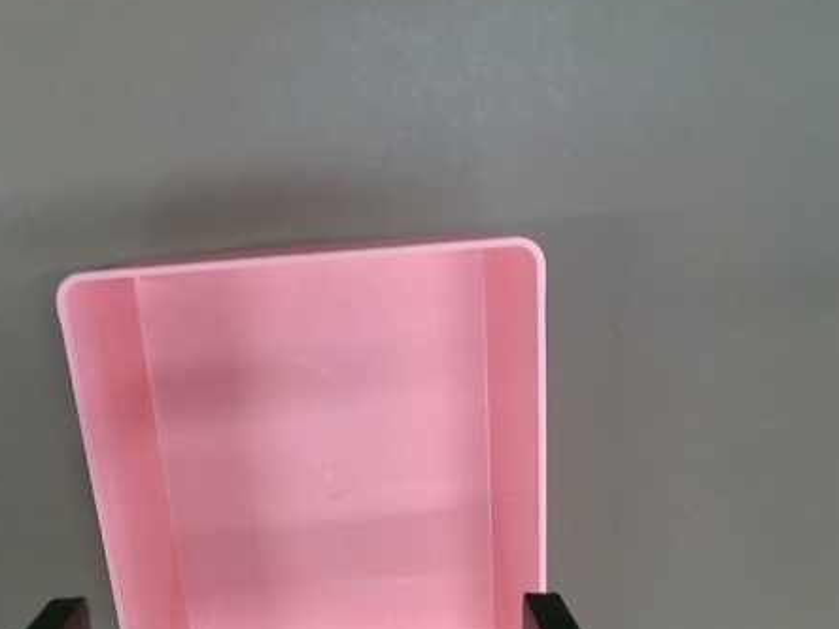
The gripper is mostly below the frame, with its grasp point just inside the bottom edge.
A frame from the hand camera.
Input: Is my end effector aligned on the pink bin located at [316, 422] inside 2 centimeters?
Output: No
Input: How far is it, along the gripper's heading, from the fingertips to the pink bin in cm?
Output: 32.1 centimeters
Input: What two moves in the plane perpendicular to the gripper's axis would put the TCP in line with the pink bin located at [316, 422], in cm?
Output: 1.2 centimeters to the left; 3.1 centimeters down
